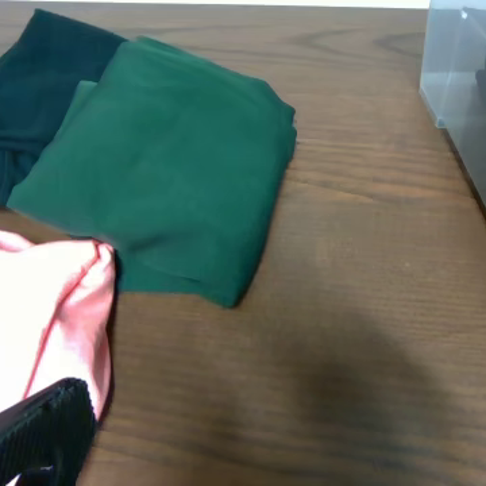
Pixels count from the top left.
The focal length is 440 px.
<question>Given a maximum jaw aperture of 21 centimeters, is the dark green cloth at (155, 176) narrow enough to be grasped between the jaws?
1. No
2. Yes</question>
<answer>2</answer>
<question>Which way does the dark green cloth at (155, 176) need to move, left or right, to be horizontally centred in the photo?
1. right
2. left</question>
<answer>1</answer>
